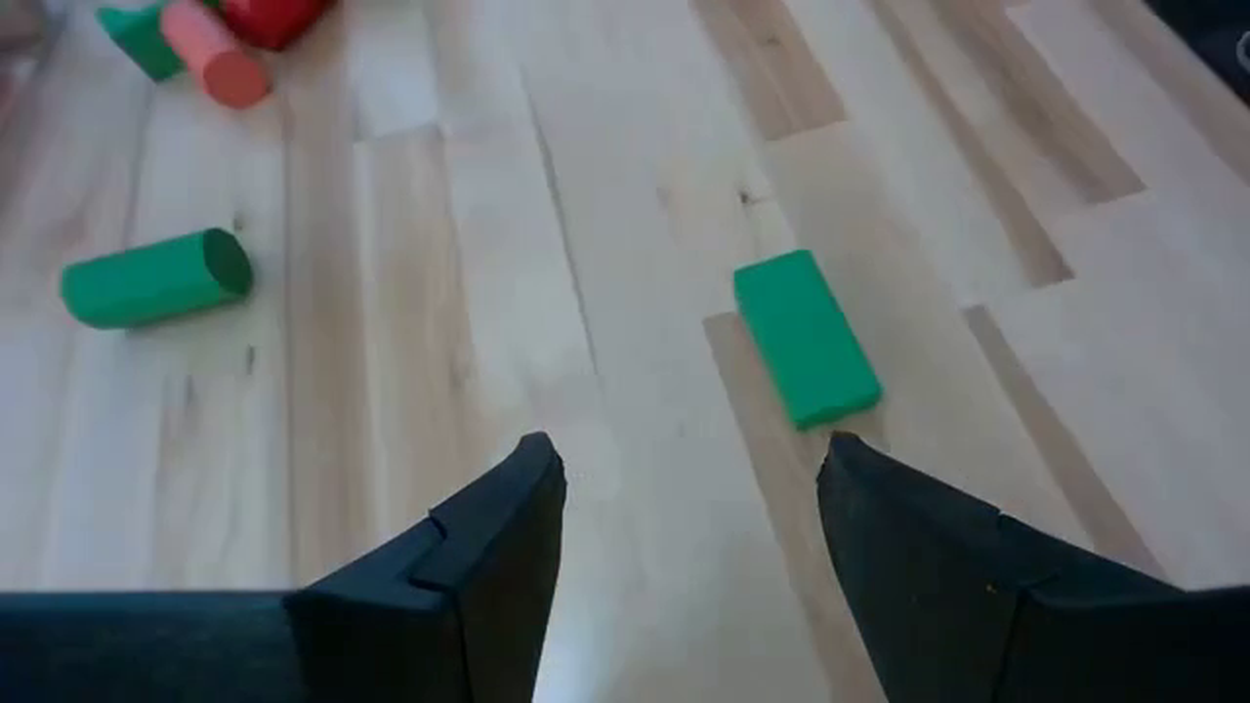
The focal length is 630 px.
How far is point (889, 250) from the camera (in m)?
0.240
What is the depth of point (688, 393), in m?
0.227
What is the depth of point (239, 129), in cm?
32.0
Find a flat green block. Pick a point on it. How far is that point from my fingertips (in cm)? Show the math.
Where the fingertips would meet: at (689, 468), depth ≈ 11.0 cm
Flat green block: at (805, 336), depth ≈ 21.6 cm
Forward = object depth - fingertip depth = 21.6 - 11.0 = 10.6 cm
Right of the fingertips ≈ 4.9 cm
Down from the fingertips ≈ -2.6 cm
Distance = √(forward² + right² + down²) = √(10.6² + 4.9² + (-2.6)²) = 12.0 cm
